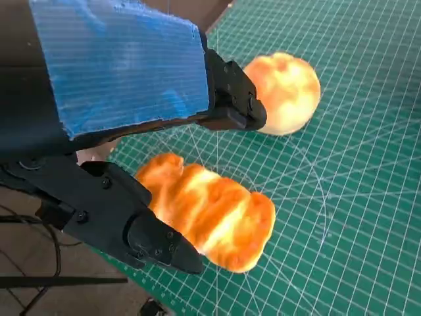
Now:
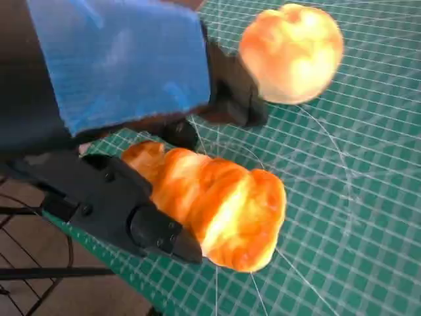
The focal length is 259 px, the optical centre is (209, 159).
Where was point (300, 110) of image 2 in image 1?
[287, 140]
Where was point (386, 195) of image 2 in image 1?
[354, 213]
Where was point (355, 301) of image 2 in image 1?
[329, 299]
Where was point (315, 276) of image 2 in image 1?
[298, 278]
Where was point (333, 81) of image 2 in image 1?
[314, 117]
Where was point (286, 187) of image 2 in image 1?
[275, 205]
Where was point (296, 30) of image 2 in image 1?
[284, 78]
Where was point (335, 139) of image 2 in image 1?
[314, 166]
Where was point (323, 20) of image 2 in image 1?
[306, 70]
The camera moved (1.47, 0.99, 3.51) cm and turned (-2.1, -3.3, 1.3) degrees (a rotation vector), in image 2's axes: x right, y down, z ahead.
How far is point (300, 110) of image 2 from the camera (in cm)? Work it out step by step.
Same point in image 1: (287, 140)
Lens distortion: small
Without the rotation = (287, 140) rotated by (2.1, 3.3, -1.3) degrees = (303, 128)
Shift in y = 128 - 110 = 18 px
Pixels from centre = 128 - 159 = -31 px
Depth = (focal length × move down - pixels from centre × move ahead) / shift = (259 × 0.99 - (-31) × 3.51) / 18 = (256.41 - (-108.81)) / 18 = 365.22 / 18 = 20.3 cm
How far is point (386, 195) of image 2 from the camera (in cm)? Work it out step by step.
Same point in image 1: (354, 213)
Lens distortion: small
Without the rotation = (354, 213) rotated by (2.1, 3.3, -1.3) degrees = (374, 201)
Shift in x = 374 - 386 = -12 px
Pixels from centre = 374 - 209 = 165 px
Depth = (focal length × move right - pixels from centre × move ahead) / shift = (259 × 1.47 - 165 × 3.51) / (-12) = (380.73 - 579.15) / (-12) = -198.42 / (-12) = 16.5 cm
